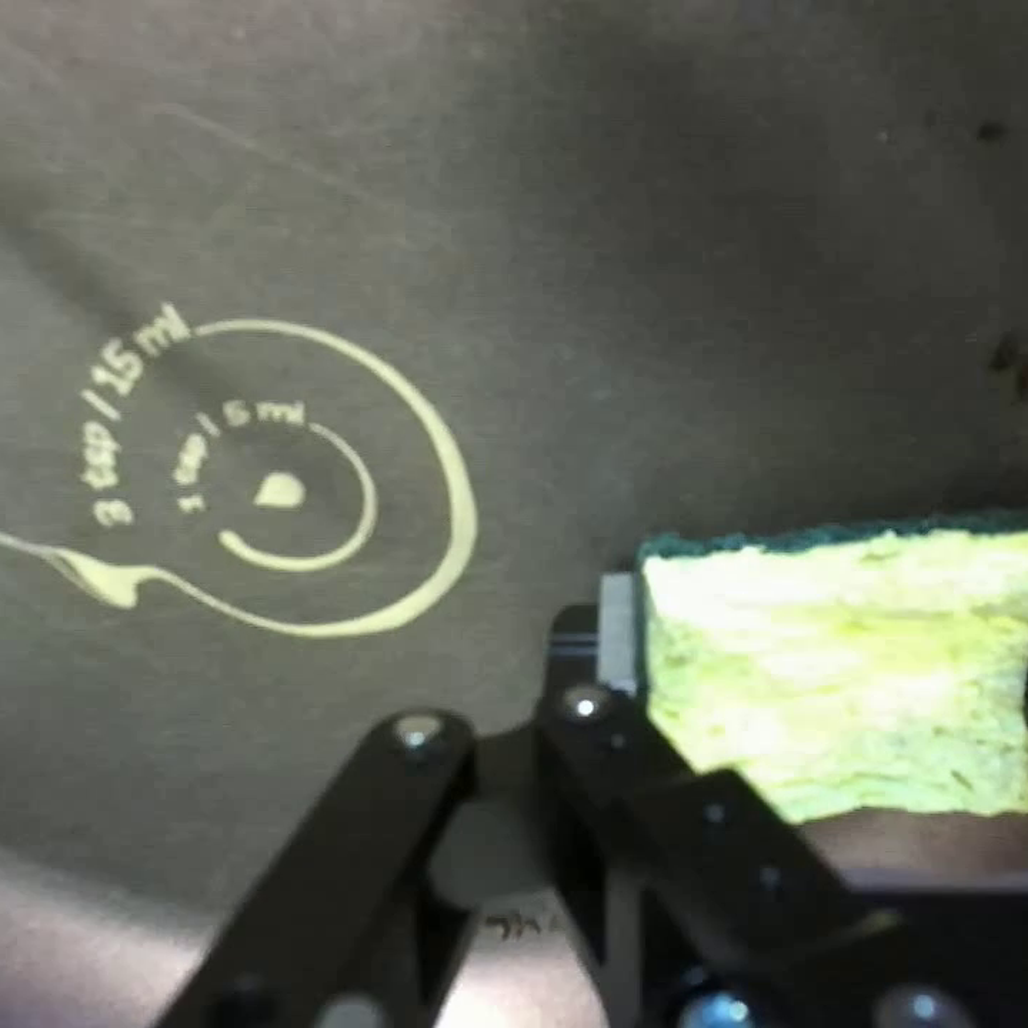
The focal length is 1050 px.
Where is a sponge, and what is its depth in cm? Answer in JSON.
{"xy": [840, 637], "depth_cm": 15.3}
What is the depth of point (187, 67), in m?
0.129
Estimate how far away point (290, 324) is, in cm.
14.7
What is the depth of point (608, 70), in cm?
12.7
